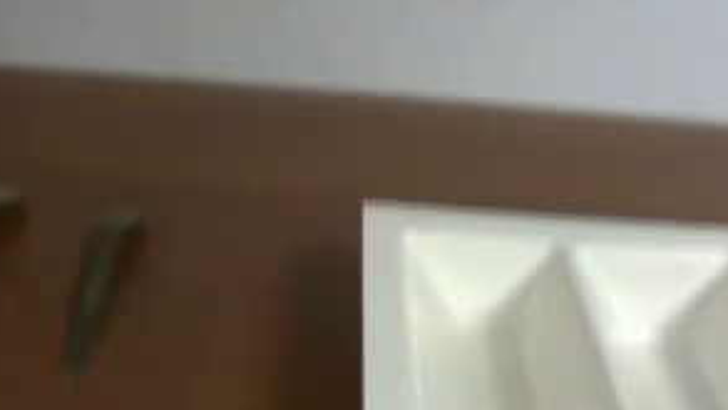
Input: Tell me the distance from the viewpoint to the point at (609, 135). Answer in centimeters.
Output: 59.8cm or so.
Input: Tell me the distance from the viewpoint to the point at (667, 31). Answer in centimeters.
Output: 60.2cm or so.
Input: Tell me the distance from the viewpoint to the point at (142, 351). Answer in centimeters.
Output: 35.7cm or so.
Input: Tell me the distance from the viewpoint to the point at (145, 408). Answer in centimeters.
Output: 32.7cm or so.
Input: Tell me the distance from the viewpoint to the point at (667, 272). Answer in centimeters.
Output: 37.1cm or so.
